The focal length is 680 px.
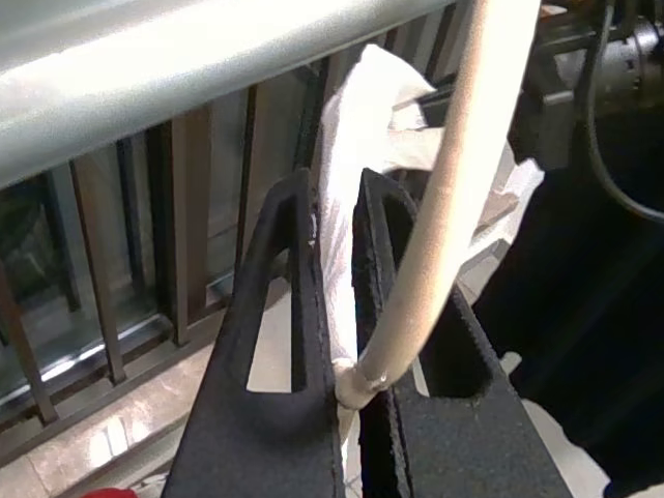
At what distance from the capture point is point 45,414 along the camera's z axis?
103.7cm

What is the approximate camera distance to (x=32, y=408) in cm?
104.5

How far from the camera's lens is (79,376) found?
3.578 ft

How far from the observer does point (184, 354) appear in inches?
47.71

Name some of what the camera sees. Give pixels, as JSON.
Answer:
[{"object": "rail", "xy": [25, 80]}]

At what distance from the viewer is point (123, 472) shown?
109.7 centimetres
